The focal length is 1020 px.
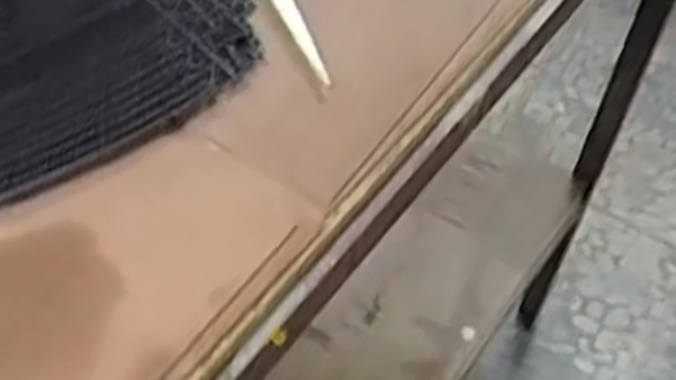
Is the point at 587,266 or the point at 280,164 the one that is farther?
the point at 587,266

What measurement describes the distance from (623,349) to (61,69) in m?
0.940

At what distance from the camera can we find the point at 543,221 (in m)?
1.070

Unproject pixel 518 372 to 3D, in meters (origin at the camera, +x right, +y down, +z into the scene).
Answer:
(0.202, 0.207, 1.217)

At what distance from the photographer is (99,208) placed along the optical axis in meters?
0.414

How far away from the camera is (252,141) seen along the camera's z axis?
1.477ft

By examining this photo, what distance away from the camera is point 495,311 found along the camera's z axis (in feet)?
3.301

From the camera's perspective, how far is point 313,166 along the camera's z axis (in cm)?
44.3

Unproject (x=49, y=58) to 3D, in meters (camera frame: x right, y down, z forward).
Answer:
(-0.133, -0.060, 0.458)

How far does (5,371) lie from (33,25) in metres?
0.175

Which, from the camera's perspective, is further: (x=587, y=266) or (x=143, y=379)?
(x=587, y=266)

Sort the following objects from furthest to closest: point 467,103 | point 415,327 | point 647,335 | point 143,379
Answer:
point 647,335, point 415,327, point 467,103, point 143,379

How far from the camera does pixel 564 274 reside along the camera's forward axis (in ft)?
4.243

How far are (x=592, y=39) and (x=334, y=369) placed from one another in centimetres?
65.6

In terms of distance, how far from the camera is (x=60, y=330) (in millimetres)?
381

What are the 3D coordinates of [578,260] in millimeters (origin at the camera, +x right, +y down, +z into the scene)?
(290, 84, 1303)

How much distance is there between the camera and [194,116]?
1.481 ft

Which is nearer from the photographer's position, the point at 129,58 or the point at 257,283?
the point at 257,283

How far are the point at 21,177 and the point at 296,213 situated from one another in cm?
11.6

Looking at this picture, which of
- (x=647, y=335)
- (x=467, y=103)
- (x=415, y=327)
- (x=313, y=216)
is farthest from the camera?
(x=647, y=335)

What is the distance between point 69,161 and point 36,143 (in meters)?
0.017

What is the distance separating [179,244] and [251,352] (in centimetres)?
5.2

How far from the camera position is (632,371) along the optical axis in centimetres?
123.0
